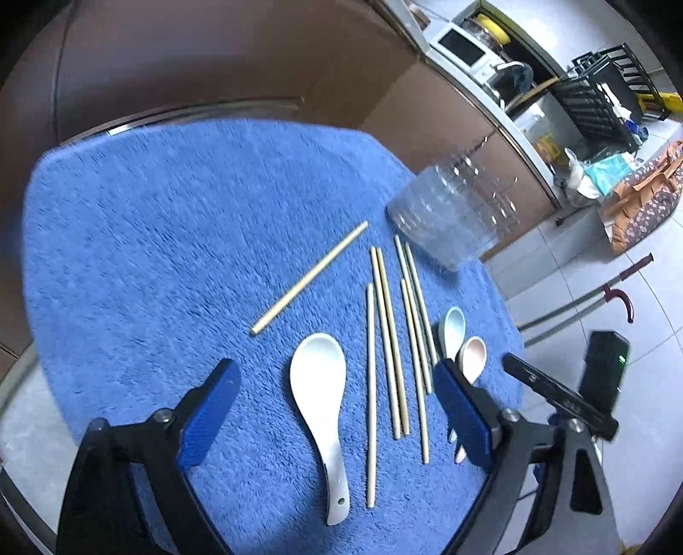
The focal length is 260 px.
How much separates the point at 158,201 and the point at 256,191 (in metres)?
0.093

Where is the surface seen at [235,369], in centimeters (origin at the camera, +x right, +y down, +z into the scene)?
(-4.5, 3.5, 10.4)

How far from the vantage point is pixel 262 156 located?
10.03 inches

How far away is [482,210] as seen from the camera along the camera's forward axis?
0.281 metres

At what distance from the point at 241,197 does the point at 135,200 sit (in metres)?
0.095

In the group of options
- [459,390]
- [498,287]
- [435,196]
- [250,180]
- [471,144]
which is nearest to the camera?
[459,390]

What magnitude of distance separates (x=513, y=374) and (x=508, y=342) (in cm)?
22.8

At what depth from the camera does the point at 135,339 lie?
115 millimetres

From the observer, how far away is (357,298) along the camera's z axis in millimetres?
235

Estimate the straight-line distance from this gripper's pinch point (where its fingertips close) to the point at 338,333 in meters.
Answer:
0.073

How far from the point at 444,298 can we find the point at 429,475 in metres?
0.223

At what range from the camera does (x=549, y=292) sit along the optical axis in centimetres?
80.4

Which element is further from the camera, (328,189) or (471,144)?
(471,144)

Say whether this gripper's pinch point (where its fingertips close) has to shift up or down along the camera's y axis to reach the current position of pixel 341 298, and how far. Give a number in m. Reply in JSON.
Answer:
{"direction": "up", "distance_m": 0.026}

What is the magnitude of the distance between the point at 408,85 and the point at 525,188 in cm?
66.0

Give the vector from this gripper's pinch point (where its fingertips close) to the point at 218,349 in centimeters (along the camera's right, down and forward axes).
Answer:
(-7.2, 0.3, 1.3)

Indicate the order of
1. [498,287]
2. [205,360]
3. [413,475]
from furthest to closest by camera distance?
1. [498,287]
2. [413,475]
3. [205,360]

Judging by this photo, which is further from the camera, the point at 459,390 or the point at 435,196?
the point at 435,196

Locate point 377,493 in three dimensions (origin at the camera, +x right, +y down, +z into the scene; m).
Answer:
(0.030, 0.152, 0.149)

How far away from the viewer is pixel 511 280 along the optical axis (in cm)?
95.8

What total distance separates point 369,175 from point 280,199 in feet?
0.636

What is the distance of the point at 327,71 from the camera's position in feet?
1.598

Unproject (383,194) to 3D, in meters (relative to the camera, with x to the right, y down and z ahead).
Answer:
(0.067, -0.137, 0.368)

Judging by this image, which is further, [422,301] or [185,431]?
[422,301]

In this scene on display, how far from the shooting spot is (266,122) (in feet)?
0.966

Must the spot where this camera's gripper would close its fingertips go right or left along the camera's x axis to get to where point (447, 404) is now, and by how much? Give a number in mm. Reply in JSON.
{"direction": "right", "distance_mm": 44}

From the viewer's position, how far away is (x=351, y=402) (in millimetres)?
179
